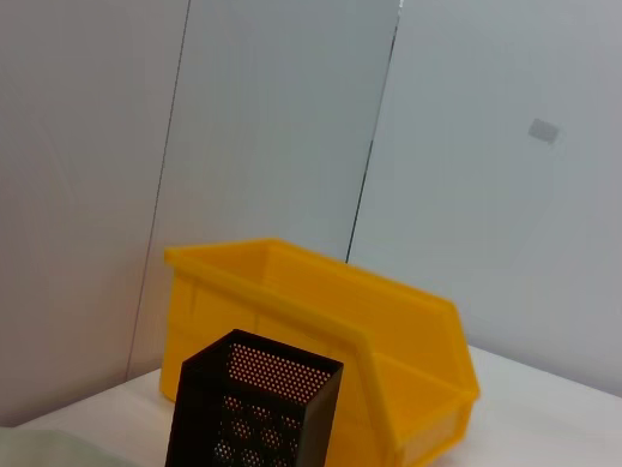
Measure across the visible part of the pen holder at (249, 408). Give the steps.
True span ~ 8.9 cm
Opposite edges: (177, 394), (332, 420)
Span in the image = sqrt((332 - 177)**2 + (420 - 394)**2) = 157 px
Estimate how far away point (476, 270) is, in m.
0.891
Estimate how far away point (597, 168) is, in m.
0.826
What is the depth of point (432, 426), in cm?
49.2
